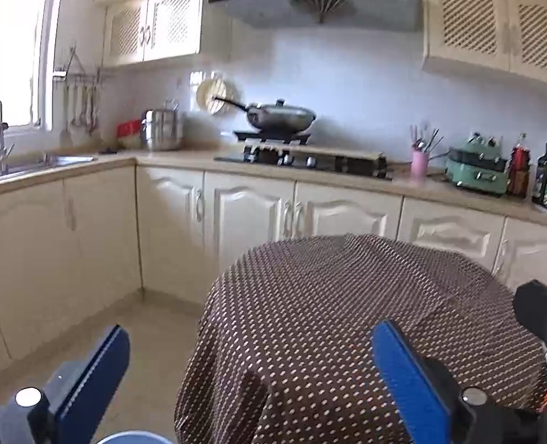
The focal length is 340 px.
**Question:** What's the distance to the point at (49, 326) from the camera position (inches)? Roughly is fine.
**Answer:** approx. 45in

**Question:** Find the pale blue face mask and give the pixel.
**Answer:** I don't see any pale blue face mask in this image.

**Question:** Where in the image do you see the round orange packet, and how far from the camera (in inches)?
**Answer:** I can't see the round orange packet here.

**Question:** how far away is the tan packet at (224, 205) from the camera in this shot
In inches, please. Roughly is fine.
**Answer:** I don't see the tan packet anywhere in the frame.

**Question:** Which is nearest the camera out of the brown dotted cloth at (330, 307) and the point at (106, 62)?
**Answer:** the brown dotted cloth at (330, 307)

